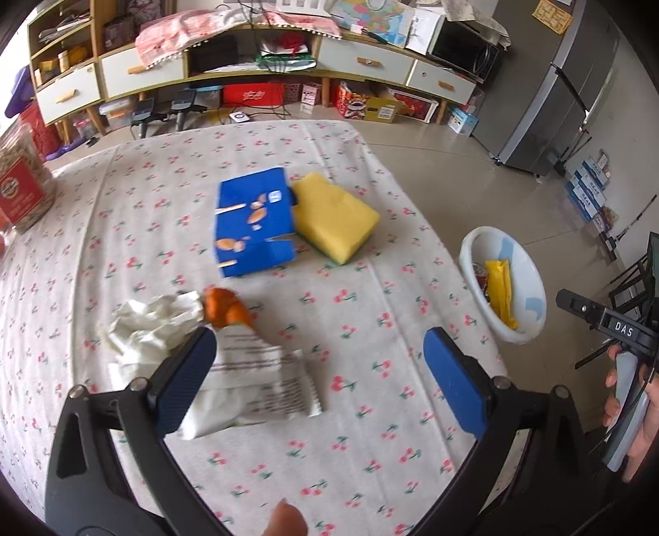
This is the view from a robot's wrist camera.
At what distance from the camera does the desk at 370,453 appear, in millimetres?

The depth is 148 millimetres.

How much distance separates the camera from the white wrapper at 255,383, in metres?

0.144 metres.

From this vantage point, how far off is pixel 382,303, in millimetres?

About 221 millimetres from the camera.

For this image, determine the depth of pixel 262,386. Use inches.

It's 5.7 inches away.

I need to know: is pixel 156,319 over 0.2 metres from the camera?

No

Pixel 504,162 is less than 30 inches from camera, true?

No

